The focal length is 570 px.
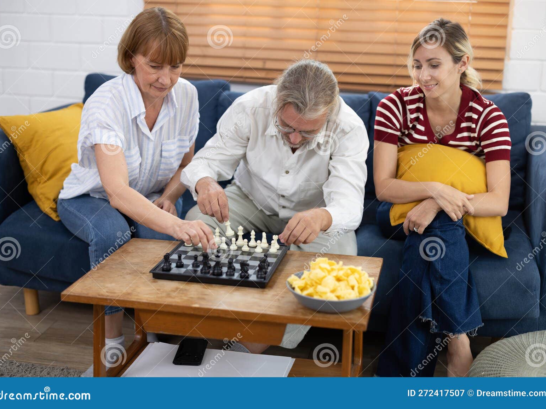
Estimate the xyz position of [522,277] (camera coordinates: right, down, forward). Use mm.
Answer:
(830, 243, 1901)

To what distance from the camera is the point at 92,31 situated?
2.96m

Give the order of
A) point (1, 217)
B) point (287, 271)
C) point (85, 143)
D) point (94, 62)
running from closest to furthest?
point (287, 271), point (85, 143), point (1, 217), point (94, 62)

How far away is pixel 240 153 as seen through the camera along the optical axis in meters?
2.08

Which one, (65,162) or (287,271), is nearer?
(287,271)

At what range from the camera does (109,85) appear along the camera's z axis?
1.92m

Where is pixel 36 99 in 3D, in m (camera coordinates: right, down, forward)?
(-1.29, -0.57, 3.11)

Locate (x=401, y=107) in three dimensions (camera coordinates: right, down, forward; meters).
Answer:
(0.46, -0.35, 2.05)

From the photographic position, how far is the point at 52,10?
9.79 ft

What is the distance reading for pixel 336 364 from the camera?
1.76 metres

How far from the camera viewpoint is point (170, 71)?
1900 millimetres

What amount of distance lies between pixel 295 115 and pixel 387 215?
613 millimetres

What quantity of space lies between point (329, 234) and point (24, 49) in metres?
2.18

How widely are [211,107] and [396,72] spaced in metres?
0.90

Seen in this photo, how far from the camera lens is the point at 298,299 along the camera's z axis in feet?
4.33

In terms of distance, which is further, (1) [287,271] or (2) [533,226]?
(2) [533,226]

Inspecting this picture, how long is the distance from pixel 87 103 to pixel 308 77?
0.75m

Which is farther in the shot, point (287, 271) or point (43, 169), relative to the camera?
point (43, 169)

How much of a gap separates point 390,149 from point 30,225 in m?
1.39

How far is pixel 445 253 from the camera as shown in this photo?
5.89ft

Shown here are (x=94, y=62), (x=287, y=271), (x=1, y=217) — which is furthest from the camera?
(x=94, y=62)

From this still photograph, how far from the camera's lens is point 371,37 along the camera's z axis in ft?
8.84

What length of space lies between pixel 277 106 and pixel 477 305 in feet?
2.94
